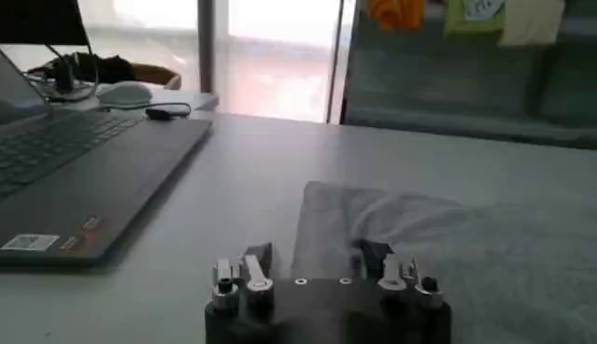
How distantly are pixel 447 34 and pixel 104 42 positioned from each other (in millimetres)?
1743

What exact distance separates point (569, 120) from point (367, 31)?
92.1 centimetres

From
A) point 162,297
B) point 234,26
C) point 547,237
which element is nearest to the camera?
point 162,297

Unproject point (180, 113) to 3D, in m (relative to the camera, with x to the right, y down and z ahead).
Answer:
(-0.206, -0.102, 0.540)

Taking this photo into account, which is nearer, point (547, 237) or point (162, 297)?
point (162, 297)

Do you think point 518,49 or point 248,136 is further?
point 518,49

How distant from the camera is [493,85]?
1.449 metres

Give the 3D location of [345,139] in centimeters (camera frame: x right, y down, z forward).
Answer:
(8.0, -5.5, 52.8)

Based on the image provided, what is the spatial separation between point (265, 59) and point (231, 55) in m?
0.191

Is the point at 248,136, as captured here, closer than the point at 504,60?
Yes

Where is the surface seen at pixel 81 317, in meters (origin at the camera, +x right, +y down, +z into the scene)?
(-0.116, 0.078, 0.163)

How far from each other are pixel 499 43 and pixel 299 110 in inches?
38.91

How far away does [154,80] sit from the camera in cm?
160.6

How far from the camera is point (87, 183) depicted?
0.890ft

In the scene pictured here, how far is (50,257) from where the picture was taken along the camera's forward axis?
185 millimetres

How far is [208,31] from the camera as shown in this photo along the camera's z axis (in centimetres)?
164.4

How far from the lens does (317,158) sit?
1.414 ft

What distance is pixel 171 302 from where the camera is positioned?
0.177 meters

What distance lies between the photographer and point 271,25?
161.2 cm

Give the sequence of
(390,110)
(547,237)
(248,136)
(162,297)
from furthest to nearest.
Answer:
(390,110) > (248,136) > (547,237) > (162,297)

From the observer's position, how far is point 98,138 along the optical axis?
379 mm

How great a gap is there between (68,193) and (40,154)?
10.7 cm

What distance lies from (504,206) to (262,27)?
1.566m
